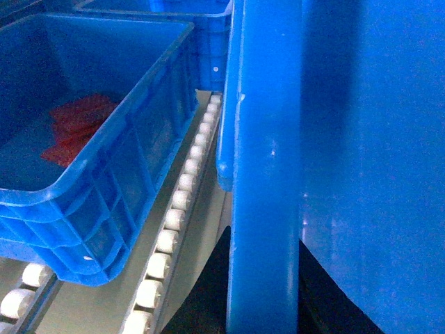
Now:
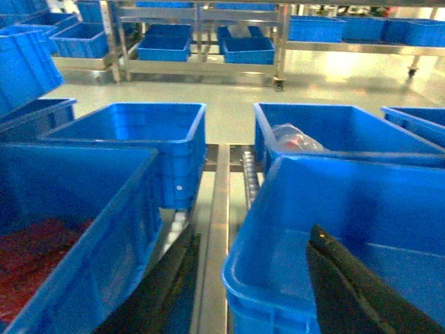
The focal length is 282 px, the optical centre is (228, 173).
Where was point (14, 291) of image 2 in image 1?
[76, 149]
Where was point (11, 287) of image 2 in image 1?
[73, 145]
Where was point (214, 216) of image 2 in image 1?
hidden
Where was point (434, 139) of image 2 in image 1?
out of view
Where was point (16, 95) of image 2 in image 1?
out of view
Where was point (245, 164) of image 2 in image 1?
hidden
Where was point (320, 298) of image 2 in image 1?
on the gripper
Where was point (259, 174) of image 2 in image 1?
hidden
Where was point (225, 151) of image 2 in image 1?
hidden
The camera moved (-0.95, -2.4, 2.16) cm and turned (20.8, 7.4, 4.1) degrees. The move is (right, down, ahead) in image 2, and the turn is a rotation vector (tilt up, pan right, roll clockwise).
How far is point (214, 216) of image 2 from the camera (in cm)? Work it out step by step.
In image 1: hidden, so can't triangulate
Depth ≈ 58.6 cm
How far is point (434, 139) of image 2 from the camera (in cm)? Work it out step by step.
In image 1: out of view, so can't triangulate
Depth ≈ 72.0 cm
